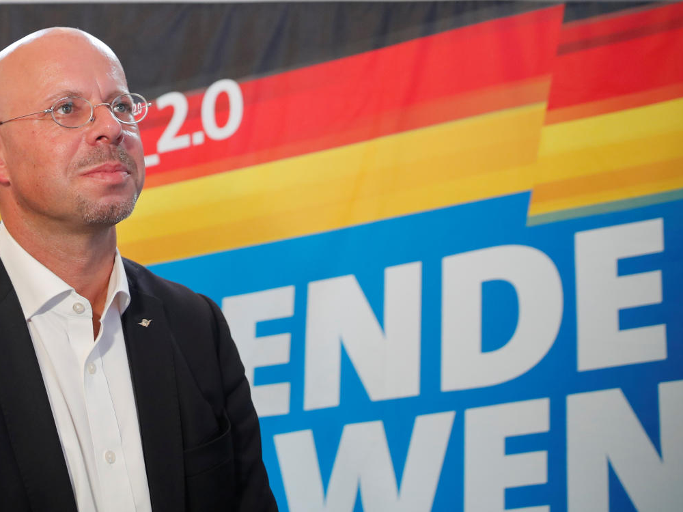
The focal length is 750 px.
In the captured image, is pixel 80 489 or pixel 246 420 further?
pixel 246 420

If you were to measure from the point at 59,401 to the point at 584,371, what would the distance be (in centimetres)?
186

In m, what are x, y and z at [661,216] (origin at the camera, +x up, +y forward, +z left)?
(0.14, 2.58, -1.09)

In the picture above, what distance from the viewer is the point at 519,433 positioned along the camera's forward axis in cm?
257

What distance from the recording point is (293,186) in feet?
8.89

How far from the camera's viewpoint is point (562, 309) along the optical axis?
2.59m

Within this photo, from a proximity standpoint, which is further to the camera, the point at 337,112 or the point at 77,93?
the point at 337,112

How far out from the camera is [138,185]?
1380 mm

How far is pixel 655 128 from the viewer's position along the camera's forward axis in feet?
8.54

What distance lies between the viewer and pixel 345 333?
2654 millimetres

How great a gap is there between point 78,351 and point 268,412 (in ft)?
4.72

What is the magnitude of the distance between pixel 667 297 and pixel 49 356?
2.05 m

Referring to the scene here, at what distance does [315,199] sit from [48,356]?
5.04 feet

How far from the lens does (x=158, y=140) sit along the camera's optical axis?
2.79m

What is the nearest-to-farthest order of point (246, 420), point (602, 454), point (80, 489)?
point (80, 489) → point (246, 420) → point (602, 454)

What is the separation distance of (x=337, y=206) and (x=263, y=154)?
0.34 m

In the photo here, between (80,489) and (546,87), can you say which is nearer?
(80,489)

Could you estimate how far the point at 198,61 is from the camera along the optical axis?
2.77 meters

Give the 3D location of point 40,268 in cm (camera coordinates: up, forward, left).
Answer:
(-2, 130, 53)

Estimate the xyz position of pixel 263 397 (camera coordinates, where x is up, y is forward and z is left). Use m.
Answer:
(-0.51, 2.67, 0.28)

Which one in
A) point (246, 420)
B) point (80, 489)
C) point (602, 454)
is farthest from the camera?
point (602, 454)

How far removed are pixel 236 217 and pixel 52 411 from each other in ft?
5.17

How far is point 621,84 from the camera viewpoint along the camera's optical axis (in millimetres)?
2627
